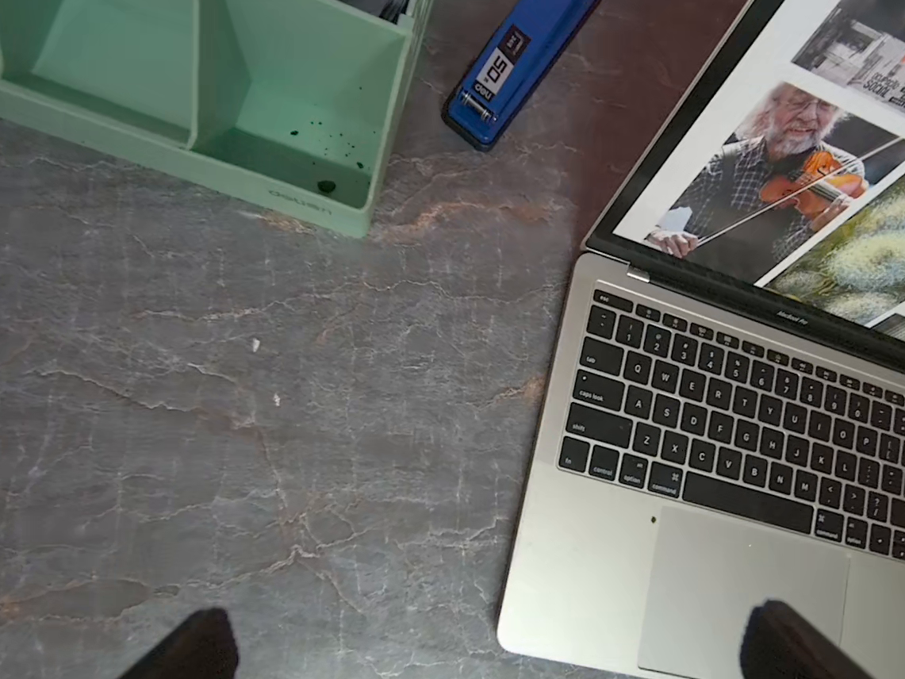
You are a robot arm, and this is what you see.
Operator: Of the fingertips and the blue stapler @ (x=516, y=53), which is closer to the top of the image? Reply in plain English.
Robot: The blue stapler @ (x=516, y=53) is closer to the top edge than the fingertips.
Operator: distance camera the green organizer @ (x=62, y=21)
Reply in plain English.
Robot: 251 mm from the camera.
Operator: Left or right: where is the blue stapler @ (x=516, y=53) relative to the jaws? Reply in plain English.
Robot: Looks like right.
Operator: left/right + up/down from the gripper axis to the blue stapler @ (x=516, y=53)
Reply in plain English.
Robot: You'd move 15 mm right and 82 mm up.
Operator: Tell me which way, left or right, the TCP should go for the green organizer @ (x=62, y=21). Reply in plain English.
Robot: Pretty sure it's left.
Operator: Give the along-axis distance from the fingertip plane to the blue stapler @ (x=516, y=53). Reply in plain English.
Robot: 259 mm more.
